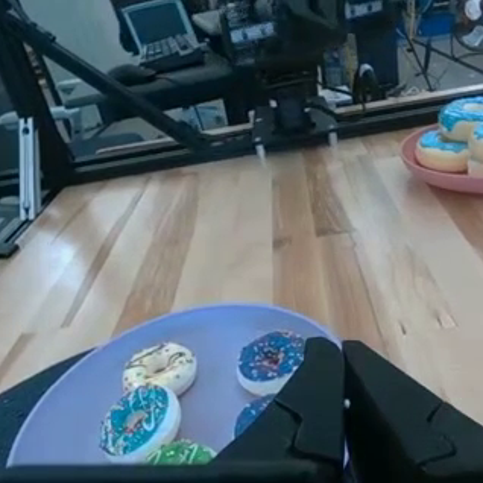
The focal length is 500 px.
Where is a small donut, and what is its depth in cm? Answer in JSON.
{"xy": [161, 366], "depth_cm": 31.5}
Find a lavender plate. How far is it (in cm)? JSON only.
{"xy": [56, 439], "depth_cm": 28.2}
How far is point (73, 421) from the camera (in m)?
0.296
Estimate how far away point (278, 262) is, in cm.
45.2
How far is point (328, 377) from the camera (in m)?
0.086
